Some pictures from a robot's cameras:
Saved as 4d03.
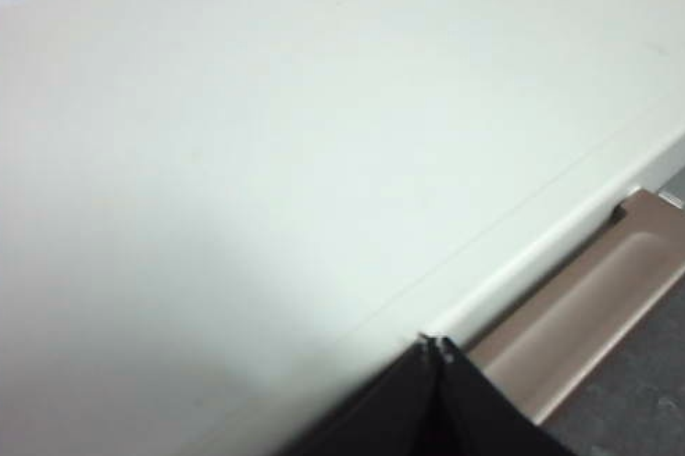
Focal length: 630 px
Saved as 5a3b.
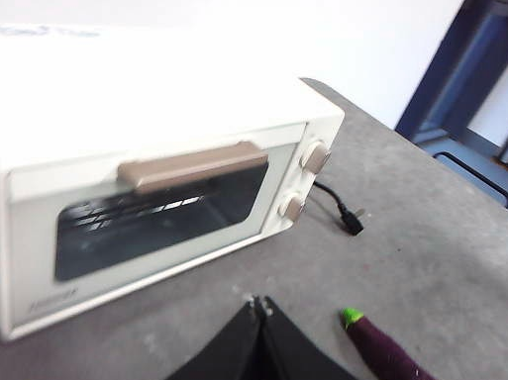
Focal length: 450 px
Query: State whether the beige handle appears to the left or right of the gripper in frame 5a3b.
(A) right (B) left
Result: (B)
